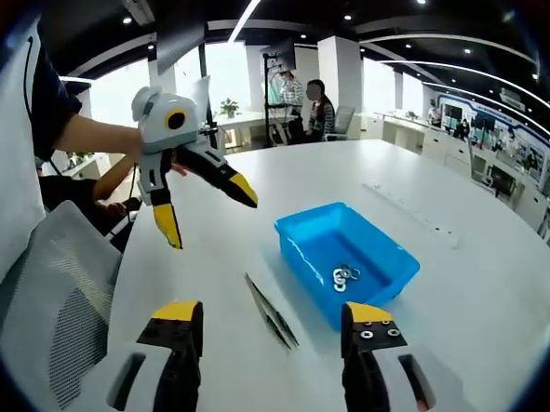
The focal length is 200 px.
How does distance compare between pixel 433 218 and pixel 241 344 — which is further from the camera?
pixel 433 218

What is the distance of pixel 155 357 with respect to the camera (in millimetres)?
64

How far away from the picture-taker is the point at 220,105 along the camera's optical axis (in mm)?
2848

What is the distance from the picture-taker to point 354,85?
3506mm

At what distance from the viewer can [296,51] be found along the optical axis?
11.545 ft

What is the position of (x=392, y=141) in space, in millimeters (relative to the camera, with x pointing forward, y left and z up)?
(2669, -1892, 1065)

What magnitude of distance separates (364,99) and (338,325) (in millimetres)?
5179

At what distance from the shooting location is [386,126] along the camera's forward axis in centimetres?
253.5

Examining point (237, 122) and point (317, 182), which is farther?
point (237, 122)

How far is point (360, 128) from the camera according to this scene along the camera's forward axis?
12.136 ft

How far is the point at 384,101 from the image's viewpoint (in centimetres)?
415.4

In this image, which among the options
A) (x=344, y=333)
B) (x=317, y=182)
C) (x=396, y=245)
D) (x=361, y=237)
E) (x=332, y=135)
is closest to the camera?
(x=344, y=333)

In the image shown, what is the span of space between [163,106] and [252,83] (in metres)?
4.303

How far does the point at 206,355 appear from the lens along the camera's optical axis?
152 mm

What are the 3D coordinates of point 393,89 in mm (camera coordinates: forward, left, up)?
(4081, -3294, 3317)

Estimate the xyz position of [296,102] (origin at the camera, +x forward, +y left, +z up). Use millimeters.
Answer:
(2098, -252, 1226)

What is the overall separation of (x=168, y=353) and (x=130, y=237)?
356 millimetres

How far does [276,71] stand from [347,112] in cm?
98.9

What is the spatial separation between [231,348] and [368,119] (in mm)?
3475

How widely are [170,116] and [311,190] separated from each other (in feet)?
1.144

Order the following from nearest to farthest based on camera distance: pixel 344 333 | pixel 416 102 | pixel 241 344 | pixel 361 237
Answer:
1. pixel 344 333
2. pixel 241 344
3. pixel 361 237
4. pixel 416 102

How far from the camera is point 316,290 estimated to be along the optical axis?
19.8 centimetres
